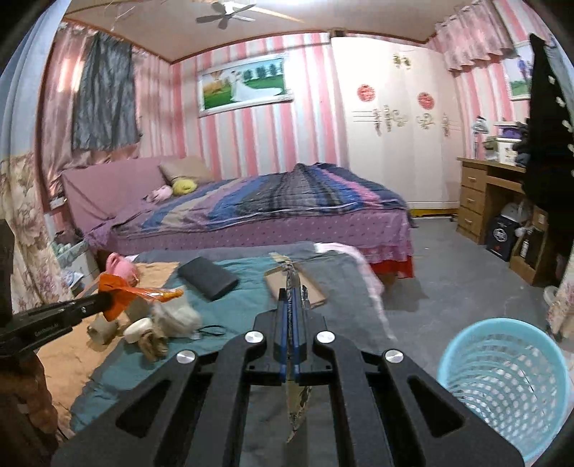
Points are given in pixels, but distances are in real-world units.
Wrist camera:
[request] Can you estimate how far the point at column 245, row 317 is from the point at column 249, row 109? Use a full sentence.
[reply] distance from the point at column 249, row 109 to the point at column 245, row 317 is roughly 290 centimetres
[request] In this picture, how far from the camera is the point at column 383, row 158? Use a full sentence.
[reply] The distance between the lens and the point at column 383, row 158 is 209 centimetres.
[request] How far is the point at column 427, row 286 away from the point at column 112, row 152? Use a full sentence.
[reply] Going straight from the point at column 427, row 286 to the point at column 112, row 152 covers 277 centimetres.
[request] How far back from the lens is the point at column 392, row 289? Use a full sentence.
[reply] In camera coordinates, the point at column 392, row 289 has a depth of 113 centimetres.
[request] How much distance separates the camera from the point at column 245, row 317? Use a full sentence.
[reply] The camera sees the point at column 245, row 317 at a depth of 33 centimetres.
[request] Hey, which is nearer the camera, the point at column 112, row 152 or the point at column 249, row 109? Use a full sentence.
[reply] Between the point at column 112, row 152 and the point at column 249, row 109, the one that comes first in depth is the point at column 112, row 152.
[request] Tell me whether the point at column 427, row 286 is closer to the camera than the point at column 291, row 100.
[reply] Yes.
